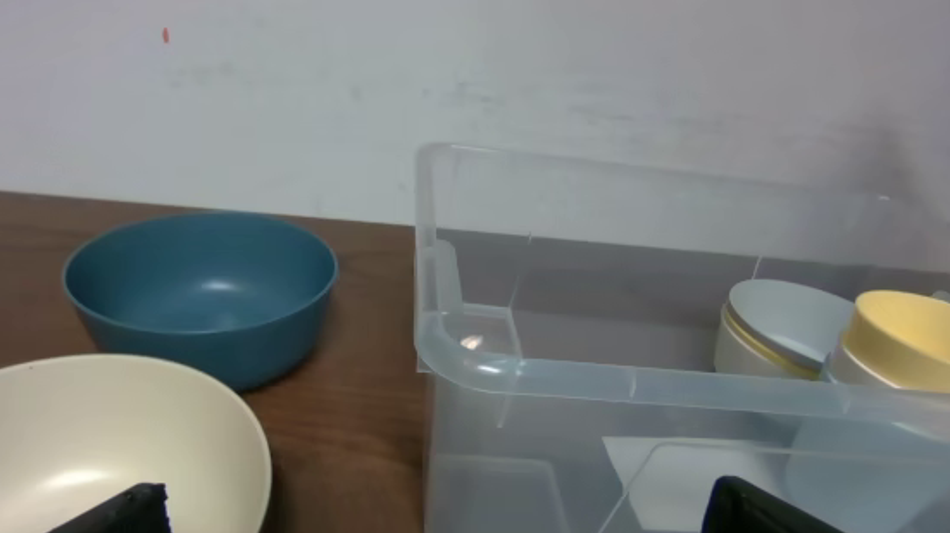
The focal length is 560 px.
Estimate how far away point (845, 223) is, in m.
0.445
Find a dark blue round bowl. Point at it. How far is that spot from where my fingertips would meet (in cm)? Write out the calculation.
Where the fingertips would meet: pixel (421, 510), depth ≈ 9.5 cm
Dark blue round bowl: pixel (199, 287), depth ≈ 43.6 cm
Ahead = object depth - fingertip depth = 43.6 - 9.5 = 34.1 cm
Right of the fingertips ≈ -17.7 cm
Down from the fingertips ≈ -5.3 cm
Distance = sqrt(ahead^2 + right^2 + down^2) = sqrt(34.1^2 + (-17.7)^2 + (-5.3)^2) = 38.8 cm
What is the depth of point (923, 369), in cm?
24.2
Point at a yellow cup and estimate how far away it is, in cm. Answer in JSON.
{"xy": [911, 330], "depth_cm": 26.7}
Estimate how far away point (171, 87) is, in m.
0.530
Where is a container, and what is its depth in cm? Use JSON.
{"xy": [585, 257], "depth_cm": 45.7}
